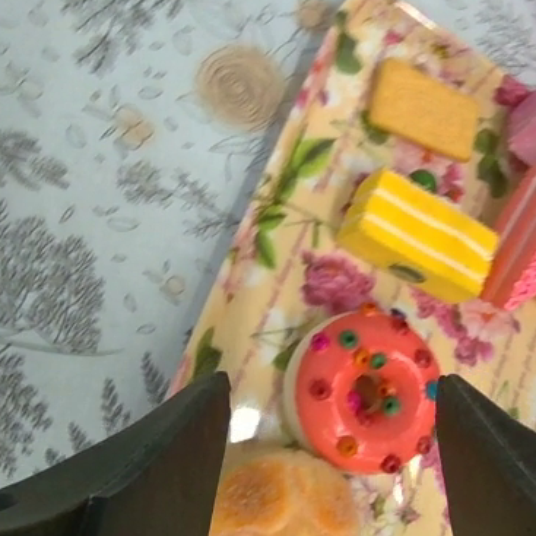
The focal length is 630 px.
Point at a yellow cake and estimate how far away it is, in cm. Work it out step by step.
Pixel: (406, 232)
Opposite edges: (352, 202), (488, 272)
Size in the image = √((488 - 352)² + (272 - 202)²) = 153 px
True size ≈ 6.8 cm
Depth = focal length × true size / size in the image = 630 × 6.8 / 153 = 28.0 cm
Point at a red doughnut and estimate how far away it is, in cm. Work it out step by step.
Pixel: (364, 364)
Opposite edges: (353, 472), (368, 305)
Size in the image = √((368 - 353)² + (472 - 305)²) = 168 px
True size ≈ 6.7 cm
Depth = focal length × true size / size in the image = 630 × 6.7 / 168 = 25.1 cm
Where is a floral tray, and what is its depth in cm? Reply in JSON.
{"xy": [532, 354], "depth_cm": 32.1}
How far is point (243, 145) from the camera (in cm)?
27.5
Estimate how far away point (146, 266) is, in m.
0.254
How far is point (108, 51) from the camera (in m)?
0.255
